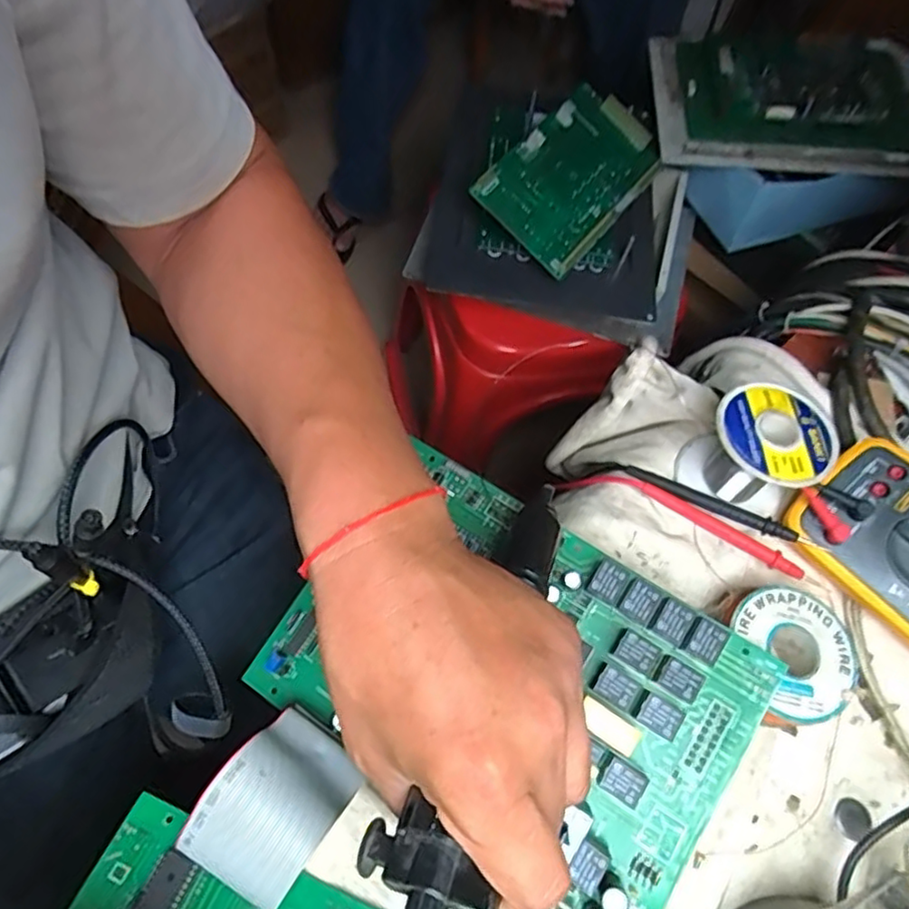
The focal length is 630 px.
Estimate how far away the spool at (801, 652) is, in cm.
33.3
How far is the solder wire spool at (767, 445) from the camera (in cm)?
37.0
